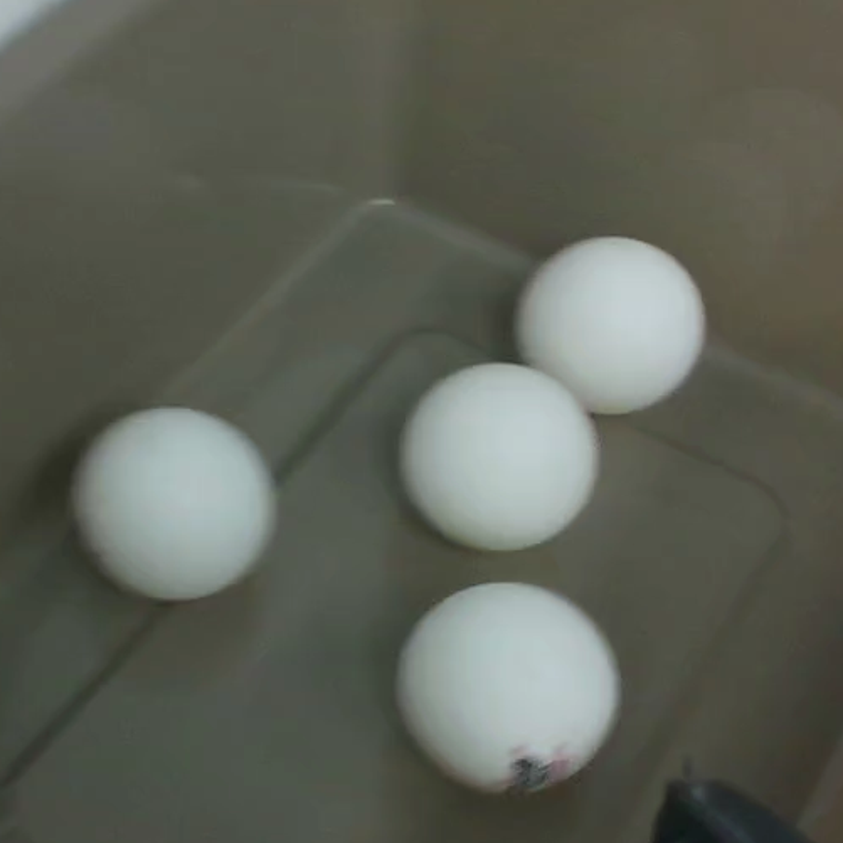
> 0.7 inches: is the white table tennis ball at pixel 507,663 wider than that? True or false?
True
